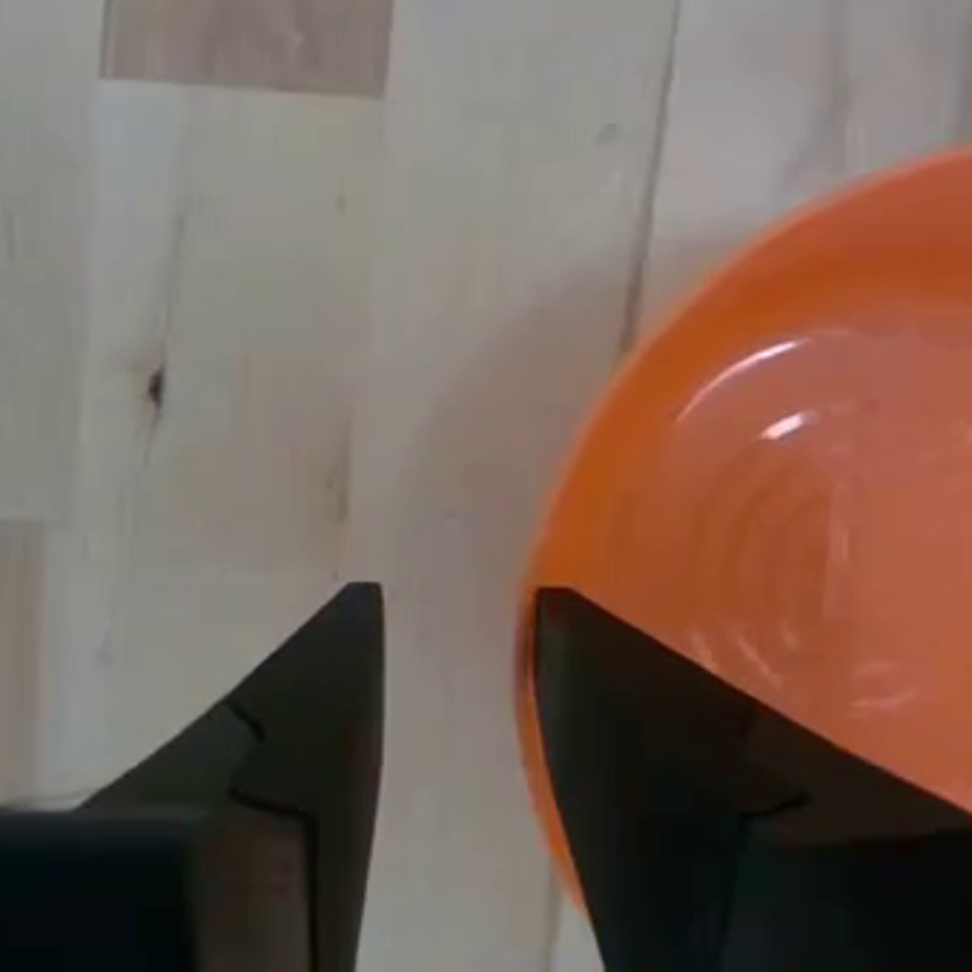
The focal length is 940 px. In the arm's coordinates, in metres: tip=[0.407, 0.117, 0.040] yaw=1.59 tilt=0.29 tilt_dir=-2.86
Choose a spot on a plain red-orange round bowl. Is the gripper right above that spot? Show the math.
Plain red-orange round bowl: at (918, 500)
Spot straight below the gripper: (457, 555)
Gap right in the image ≈ 0.067 m
Gap up in the image ≈ 0.012 m
Image right, in the arm's axes = (cos(yaw), sin(yaw)) = (cos(1.59), sin(1.59)) = (-0.019, 1.000)
Image up, in the arm's axes = (-sin(yaw), cos(yaw)) = (-1.000, -0.019)
Move = gap right * image right + gap up * image up = 0.067 * (-0.019, 1.000) + 0.012 * (-1.000, -0.019) = (-0.013, 0.067) m
New position = tip + move = (0.407, 0.117) + (-0.013, 0.067) = (0.394, 0.184) m
Distance to move = sqrt((-0.013)^2 + 0.067^2) = 0.068 m
Lined up (within 0.02 m)? 0.068 >= 0.02, so no
